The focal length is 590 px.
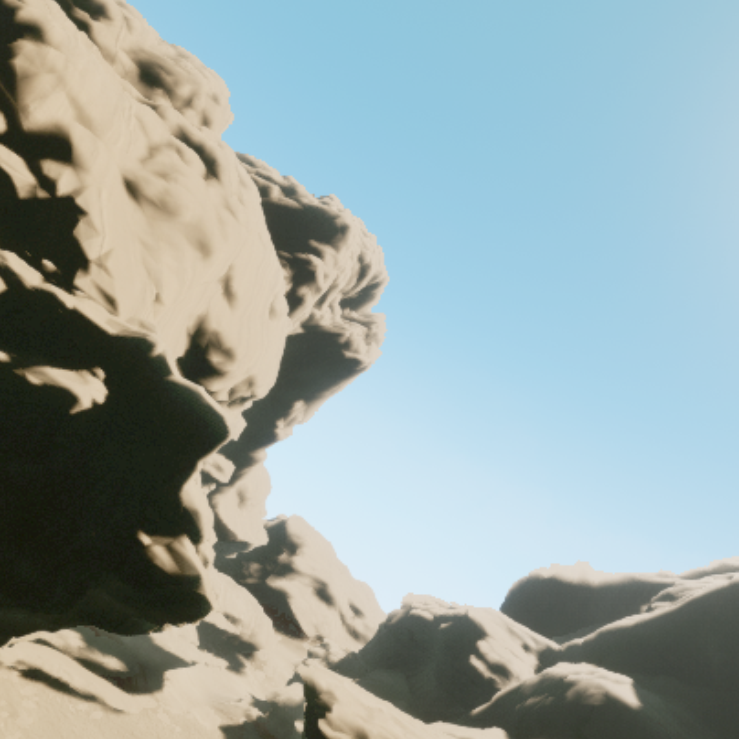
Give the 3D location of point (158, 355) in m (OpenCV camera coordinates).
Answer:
(-6.22, -0.40, 17.15)

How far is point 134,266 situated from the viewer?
66.4 feet

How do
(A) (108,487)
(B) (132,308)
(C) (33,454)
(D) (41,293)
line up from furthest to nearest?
(B) (132,308) > (D) (41,293) > (A) (108,487) > (C) (33,454)

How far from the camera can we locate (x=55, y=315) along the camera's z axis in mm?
16256

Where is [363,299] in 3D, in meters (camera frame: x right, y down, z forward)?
(-0.77, -7.95, 66.39)

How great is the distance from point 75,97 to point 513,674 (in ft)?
169

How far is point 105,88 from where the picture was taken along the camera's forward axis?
24912 mm

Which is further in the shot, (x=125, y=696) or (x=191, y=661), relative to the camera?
(x=191, y=661)

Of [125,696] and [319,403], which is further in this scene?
[319,403]

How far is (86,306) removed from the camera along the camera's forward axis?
56.1 feet

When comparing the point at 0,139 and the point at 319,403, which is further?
the point at 319,403

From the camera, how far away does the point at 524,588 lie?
260ft

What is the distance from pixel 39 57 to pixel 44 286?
11524 mm

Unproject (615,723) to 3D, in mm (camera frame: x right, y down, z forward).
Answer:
(16707, 24090, 39748)

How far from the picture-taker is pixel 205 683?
190ft

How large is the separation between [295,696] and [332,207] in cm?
4328

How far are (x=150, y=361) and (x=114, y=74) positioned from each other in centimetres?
2251

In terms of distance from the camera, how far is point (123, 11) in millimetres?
35659

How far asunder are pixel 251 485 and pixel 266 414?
15.2 metres

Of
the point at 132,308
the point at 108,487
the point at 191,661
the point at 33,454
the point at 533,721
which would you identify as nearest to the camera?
the point at 33,454

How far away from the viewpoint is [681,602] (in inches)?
2055

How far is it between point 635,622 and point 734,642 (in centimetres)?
786

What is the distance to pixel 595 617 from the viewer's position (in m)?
70.7
